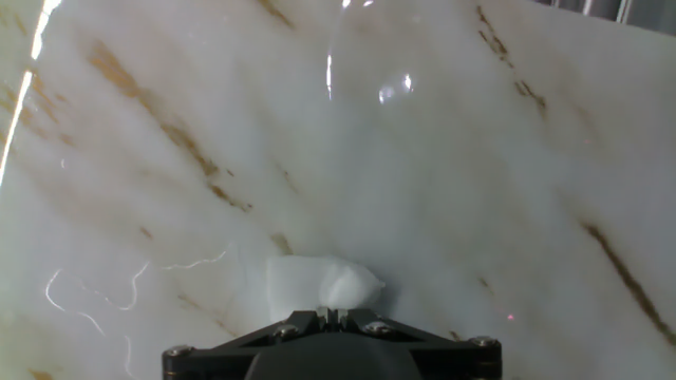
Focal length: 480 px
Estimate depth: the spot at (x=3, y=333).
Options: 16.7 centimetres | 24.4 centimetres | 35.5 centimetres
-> 24.4 centimetres
